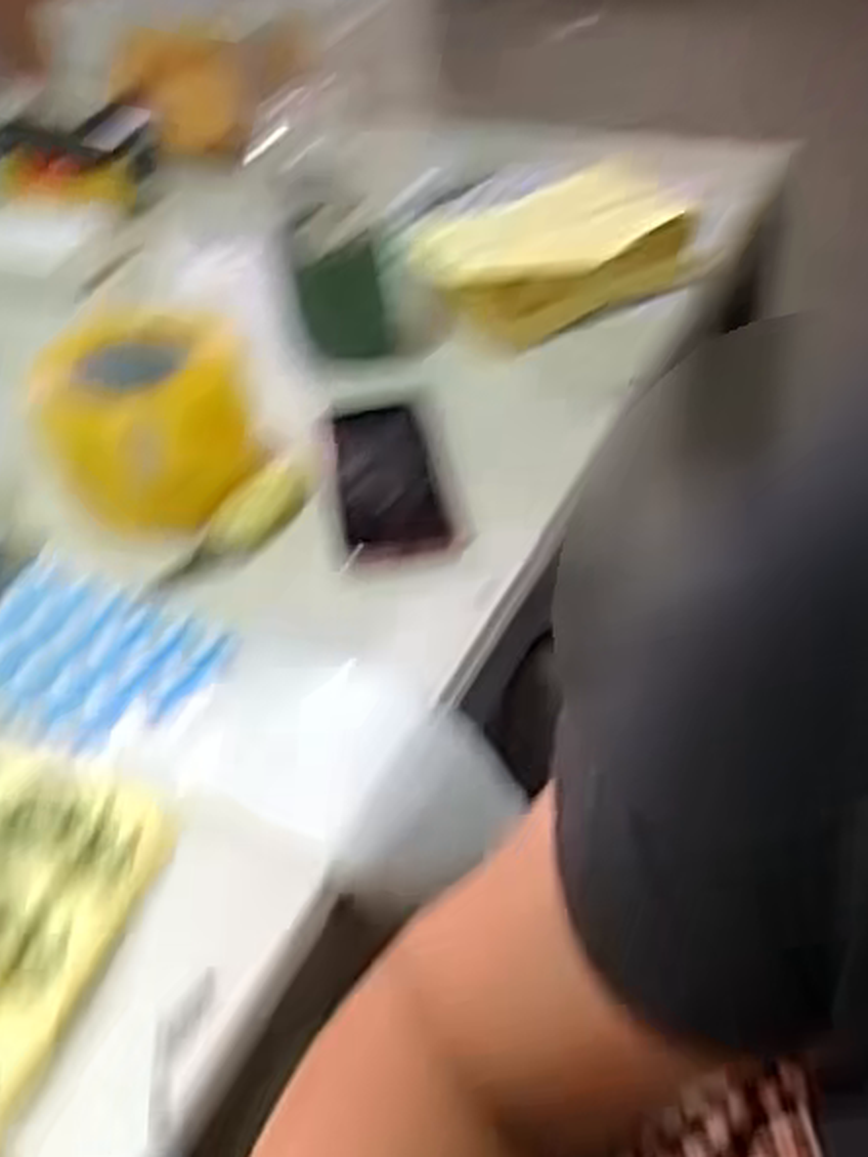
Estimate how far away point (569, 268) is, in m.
0.908
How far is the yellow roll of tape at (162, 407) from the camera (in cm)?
80.4
